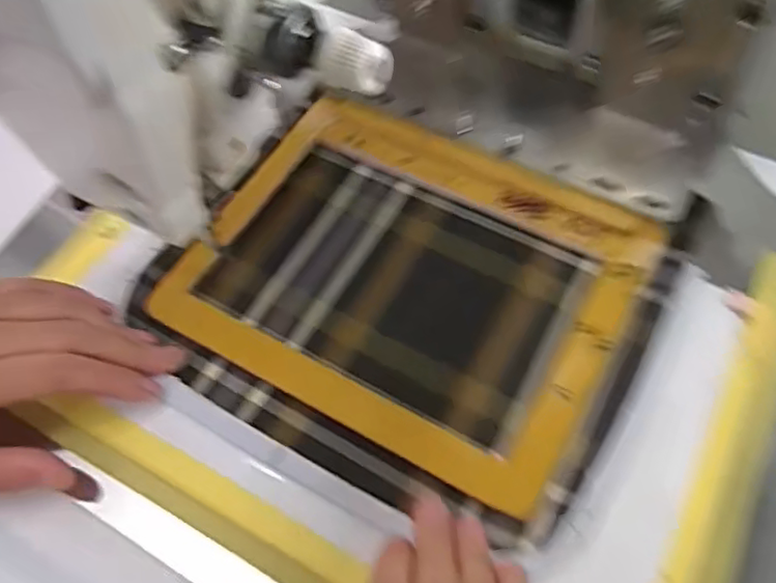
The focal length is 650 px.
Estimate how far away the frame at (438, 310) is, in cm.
33.4
